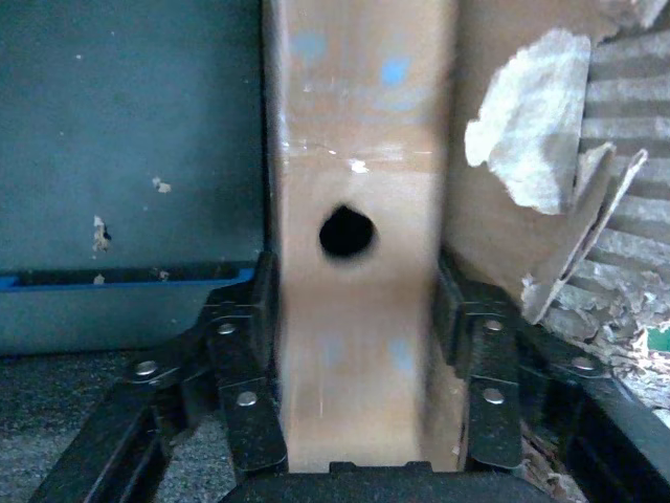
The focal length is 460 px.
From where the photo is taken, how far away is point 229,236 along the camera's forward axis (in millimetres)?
252

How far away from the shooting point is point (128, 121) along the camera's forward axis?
0.743 feet

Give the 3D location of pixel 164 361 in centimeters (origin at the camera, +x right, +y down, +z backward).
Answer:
(-3.9, 2.5, -10.3)

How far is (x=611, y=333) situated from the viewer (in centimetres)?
10.4

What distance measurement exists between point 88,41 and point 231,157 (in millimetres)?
85

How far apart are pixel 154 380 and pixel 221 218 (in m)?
0.16

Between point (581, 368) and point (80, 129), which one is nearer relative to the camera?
point (581, 368)

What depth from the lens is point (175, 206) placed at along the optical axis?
24.2 cm

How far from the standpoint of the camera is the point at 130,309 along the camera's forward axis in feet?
0.78

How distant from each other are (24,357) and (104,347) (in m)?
0.04

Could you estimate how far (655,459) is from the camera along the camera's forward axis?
0.08 meters

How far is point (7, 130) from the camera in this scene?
21.9 cm

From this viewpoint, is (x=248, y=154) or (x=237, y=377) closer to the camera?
(x=237, y=377)

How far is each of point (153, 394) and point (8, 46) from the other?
20.8 cm

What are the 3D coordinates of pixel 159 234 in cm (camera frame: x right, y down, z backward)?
(-9.5, -0.9, -24.4)

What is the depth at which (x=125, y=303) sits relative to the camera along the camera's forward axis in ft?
0.78

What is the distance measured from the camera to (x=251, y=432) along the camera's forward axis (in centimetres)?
8.2

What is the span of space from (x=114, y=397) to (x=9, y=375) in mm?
172

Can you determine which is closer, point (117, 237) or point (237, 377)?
point (237, 377)

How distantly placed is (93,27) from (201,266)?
12.8 centimetres

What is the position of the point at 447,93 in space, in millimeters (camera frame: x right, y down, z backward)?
(31, -43, -126)
